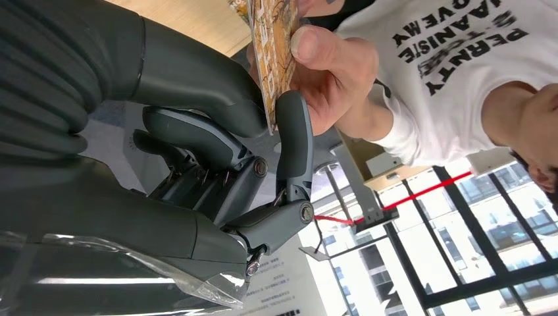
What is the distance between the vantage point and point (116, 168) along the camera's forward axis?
220.4 cm

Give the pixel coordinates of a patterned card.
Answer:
(273, 49)

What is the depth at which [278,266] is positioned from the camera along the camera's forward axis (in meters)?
5.458

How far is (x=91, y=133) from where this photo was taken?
5.862 feet

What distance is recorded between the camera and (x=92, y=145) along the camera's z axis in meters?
1.887
